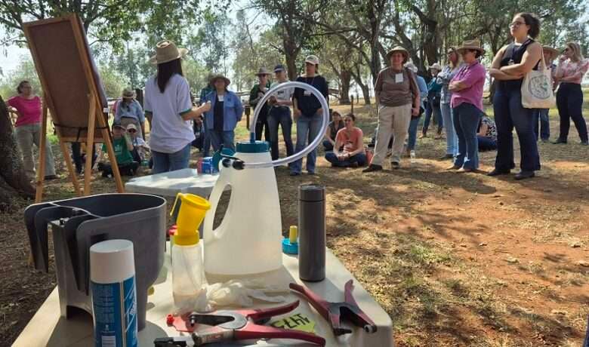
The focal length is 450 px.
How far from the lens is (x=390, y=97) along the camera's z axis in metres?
6.05

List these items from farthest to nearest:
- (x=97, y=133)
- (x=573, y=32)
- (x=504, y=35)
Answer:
1. (x=573, y=32)
2. (x=504, y=35)
3. (x=97, y=133)

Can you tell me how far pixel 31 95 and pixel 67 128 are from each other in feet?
15.2

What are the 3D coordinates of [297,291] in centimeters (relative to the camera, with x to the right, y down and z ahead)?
(1, 29, 110)

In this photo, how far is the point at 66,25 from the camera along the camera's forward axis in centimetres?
273

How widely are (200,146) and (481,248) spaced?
7236 mm

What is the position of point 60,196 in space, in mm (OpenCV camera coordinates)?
(-2918, 288, 5586)

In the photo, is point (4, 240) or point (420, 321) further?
point (4, 240)

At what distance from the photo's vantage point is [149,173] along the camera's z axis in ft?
24.4

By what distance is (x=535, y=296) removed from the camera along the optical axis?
261 centimetres

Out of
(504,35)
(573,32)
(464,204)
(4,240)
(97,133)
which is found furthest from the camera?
(573,32)

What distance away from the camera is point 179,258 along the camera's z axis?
105cm

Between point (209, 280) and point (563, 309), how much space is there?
2.17 m

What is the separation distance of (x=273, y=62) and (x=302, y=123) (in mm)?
31703

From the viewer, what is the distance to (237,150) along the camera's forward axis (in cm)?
118

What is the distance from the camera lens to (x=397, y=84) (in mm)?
5980

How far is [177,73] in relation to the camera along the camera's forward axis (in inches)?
128

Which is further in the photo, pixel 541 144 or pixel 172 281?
pixel 541 144

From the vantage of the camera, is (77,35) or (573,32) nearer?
(77,35)

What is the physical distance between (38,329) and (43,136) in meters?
2.51

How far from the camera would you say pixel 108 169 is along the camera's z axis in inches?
280

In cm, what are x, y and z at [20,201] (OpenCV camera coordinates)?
(-294, 30, 480)

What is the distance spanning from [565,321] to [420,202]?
2512 millimetres
